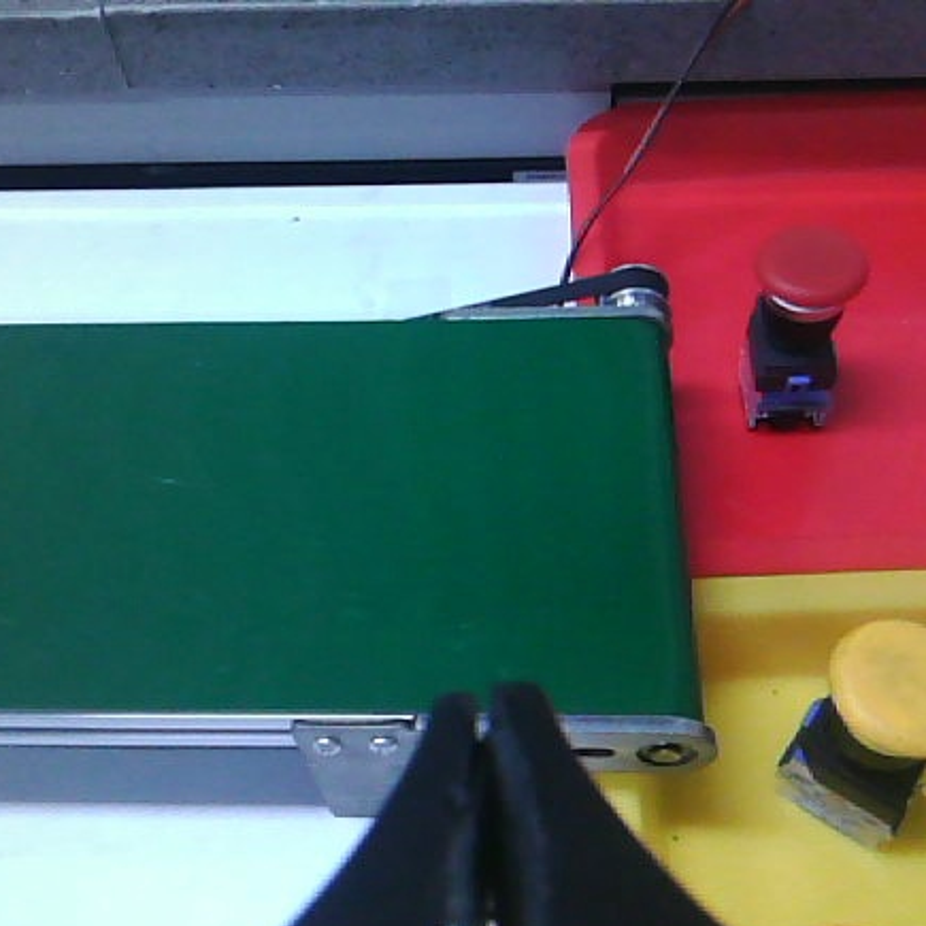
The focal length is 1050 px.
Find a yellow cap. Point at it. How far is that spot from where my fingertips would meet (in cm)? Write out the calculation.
Where the fingertips would meet: pixel (505, 774), depth ≈ 11.7 cm
Yellow cap: pixel (903, 686), depth ≈ 26.7 cm
Forward = object depth - fingertip depth = 26.7 - 11.7 = 15.0 cm
Right of the fingertips ≈ 10.5 cm
Down from the fingertips ≈ 1.9 cm
Distance = √(forward² + right² + down²) = √(15.0² + 10.5² + 1.9²) = 18.4 cm
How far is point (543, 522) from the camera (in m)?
0.316
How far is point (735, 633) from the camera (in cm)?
34.1
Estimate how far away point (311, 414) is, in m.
0.345
